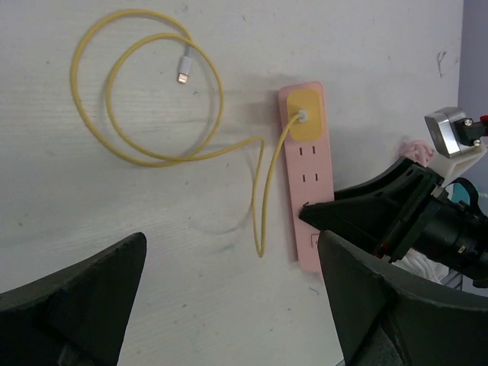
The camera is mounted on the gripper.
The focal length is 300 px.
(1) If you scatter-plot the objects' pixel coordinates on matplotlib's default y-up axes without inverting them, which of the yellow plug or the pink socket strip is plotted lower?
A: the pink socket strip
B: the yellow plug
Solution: B
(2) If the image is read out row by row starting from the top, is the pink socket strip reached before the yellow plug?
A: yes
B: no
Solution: B
